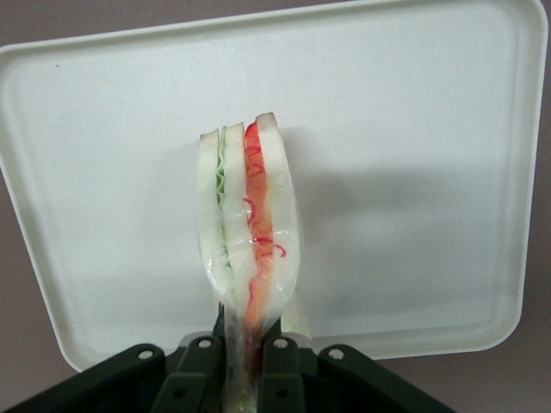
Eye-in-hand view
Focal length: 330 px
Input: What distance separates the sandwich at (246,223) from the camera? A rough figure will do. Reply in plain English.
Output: The depth is 6 inches.
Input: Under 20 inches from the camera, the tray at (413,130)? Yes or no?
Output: Yes.
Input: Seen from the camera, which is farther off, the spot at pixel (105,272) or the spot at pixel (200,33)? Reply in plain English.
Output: The spot at pixel (105,272) is deeper.
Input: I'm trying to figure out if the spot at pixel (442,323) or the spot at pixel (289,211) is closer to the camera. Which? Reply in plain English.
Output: Closer: the spot at pixel (289,211)
